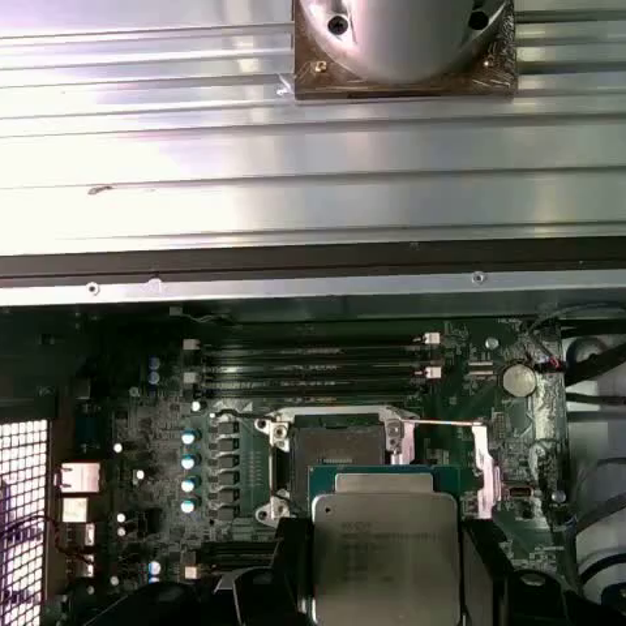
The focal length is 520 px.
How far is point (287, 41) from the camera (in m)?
0.383
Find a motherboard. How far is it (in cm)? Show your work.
Location: (218, 424)
Endpoints: (106, 451), (566, 451)
Span in pixels = 566 - 106 = 460 px
Actual span ≈ 28.8 cm
Distance = focal length · actual span / span in pixels = 520 · 28.8 / 460 = 32.6 cm
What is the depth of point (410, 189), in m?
0.364
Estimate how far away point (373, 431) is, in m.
0.319
